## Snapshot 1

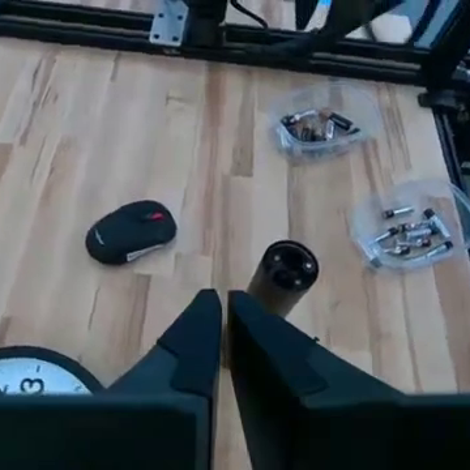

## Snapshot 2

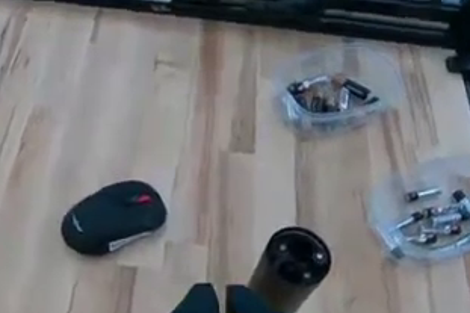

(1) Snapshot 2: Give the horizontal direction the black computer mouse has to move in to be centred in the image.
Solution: right
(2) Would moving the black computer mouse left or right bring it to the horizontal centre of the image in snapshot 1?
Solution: right
